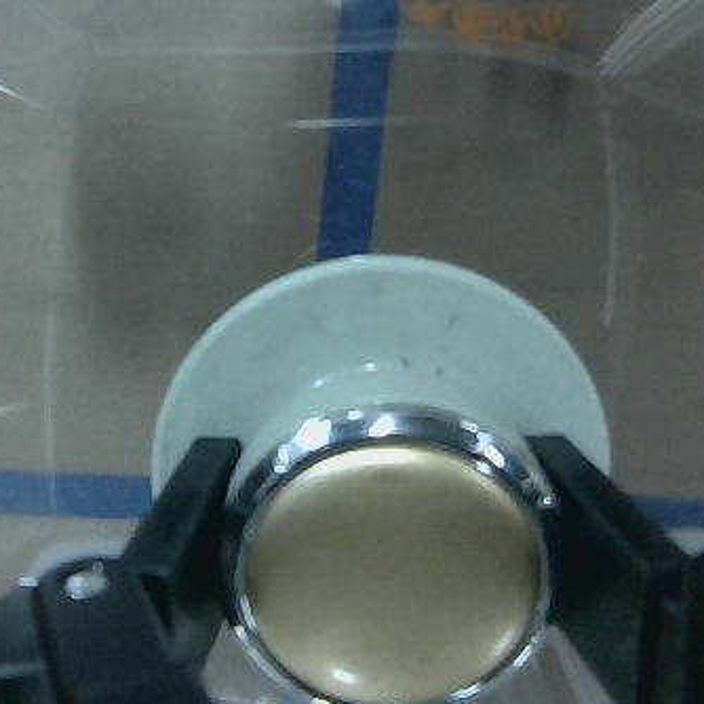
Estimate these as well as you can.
jaw alignment to the lid	35 mm to the left, 73 mm up.
the lid axial distance ahead of gripper	29 mm.
